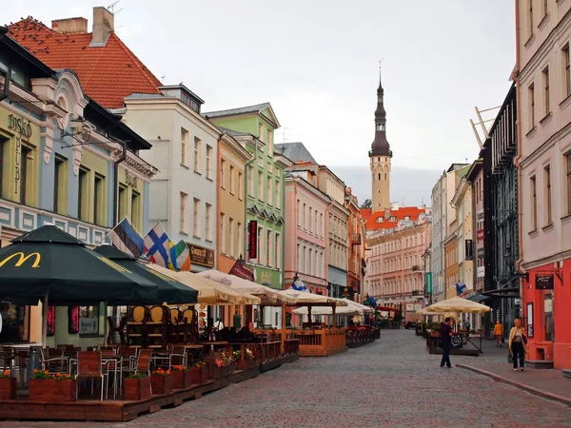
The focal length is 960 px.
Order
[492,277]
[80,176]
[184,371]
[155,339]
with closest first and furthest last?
[184,371] → [155,339] → [80,176] → [492,277]

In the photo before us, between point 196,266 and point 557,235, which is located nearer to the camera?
point 557,235

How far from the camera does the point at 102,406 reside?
44.0 feet

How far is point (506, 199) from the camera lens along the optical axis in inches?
1900

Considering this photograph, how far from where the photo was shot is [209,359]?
19.3 meters

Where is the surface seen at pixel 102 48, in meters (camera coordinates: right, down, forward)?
(-7.77, -7.01, 40.53)

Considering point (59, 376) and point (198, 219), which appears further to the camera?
point (198, 219)

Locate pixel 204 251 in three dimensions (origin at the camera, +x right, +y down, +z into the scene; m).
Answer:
(-3.55, 1.64, 41.72)

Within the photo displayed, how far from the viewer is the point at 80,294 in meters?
14.0

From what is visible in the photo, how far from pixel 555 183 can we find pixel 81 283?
1590 centimetres

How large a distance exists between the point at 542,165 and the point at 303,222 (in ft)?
128

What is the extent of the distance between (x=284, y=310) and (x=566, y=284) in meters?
14.5

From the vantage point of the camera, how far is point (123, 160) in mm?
30219

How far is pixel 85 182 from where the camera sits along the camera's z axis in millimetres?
28125

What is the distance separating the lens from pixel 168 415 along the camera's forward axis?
14422 mm

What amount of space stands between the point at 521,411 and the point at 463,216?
5968 centimetres

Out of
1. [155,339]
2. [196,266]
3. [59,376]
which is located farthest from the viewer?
[196,266]

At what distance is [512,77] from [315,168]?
137ft

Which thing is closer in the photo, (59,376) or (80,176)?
(59,376)

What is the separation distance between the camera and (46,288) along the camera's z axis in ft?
45.2

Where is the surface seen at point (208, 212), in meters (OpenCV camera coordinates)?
(-3.50, -0.07, 43.59)

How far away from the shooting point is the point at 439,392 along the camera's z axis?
1923cm

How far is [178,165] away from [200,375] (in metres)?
21.3
